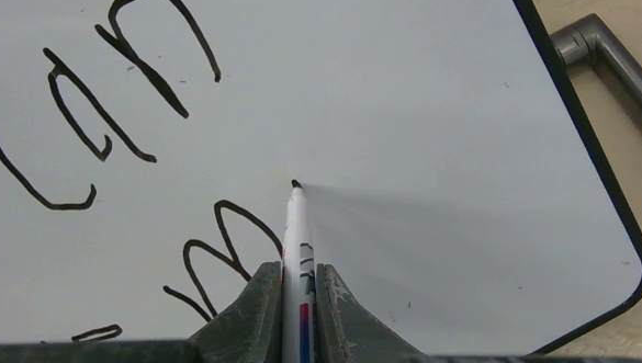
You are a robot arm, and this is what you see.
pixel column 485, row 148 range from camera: 19.4 cm
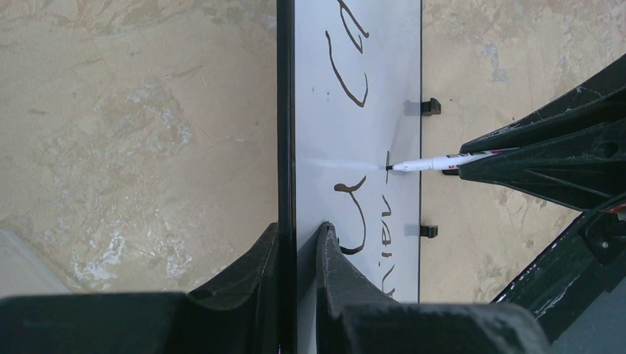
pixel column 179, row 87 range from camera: 33.4 cm
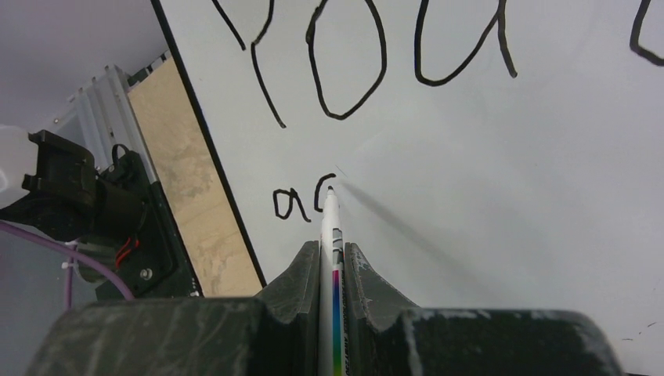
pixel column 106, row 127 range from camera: 51.8 cm
